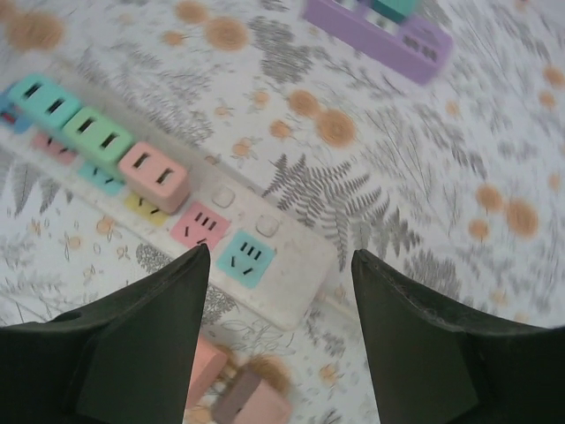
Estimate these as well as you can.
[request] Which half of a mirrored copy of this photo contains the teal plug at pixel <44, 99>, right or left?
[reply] Right.
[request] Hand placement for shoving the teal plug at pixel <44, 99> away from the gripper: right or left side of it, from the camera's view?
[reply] Right.
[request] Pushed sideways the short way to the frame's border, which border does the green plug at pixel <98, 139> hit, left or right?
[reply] Left.
